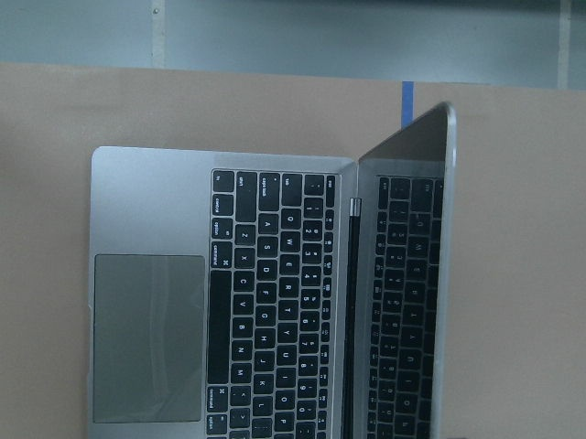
Seen from the camera, point (210, 377) lies at a depth of 35.2 centimeters.
Of point (524, 39) and point (146, 412), the one with the larger depth is point (524, 39).
Between point (457, 74) and point (334, 111), the more distant from the lens is point (457, 74).
The distance between the camera and point (385, 15) comes out to 120.5 centimeters.
The distance between the camera and point (210, 89) comes out to 35.6 centimeters.
